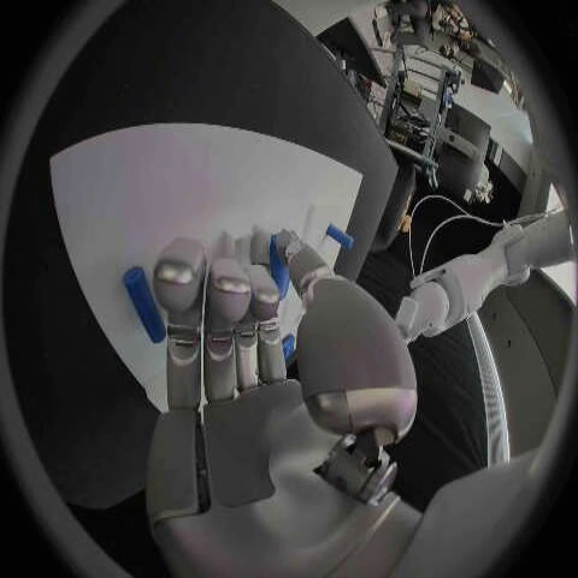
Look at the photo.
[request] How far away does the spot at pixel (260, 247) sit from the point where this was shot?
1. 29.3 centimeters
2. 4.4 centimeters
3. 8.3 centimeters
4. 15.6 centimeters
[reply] 4. 15.6 centimeters
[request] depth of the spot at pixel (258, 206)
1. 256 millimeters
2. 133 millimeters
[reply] 2. 133 millimeters
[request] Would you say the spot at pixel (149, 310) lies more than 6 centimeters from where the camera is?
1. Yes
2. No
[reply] 1. Yes
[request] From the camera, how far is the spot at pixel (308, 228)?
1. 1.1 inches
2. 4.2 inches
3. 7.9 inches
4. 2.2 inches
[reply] 3. 7.9 inches
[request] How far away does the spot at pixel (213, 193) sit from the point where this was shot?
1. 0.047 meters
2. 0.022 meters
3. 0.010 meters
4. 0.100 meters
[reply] 4. 0.100 meters
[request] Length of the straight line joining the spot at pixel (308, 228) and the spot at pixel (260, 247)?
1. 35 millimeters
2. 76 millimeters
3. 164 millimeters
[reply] 2. 76 millimeters
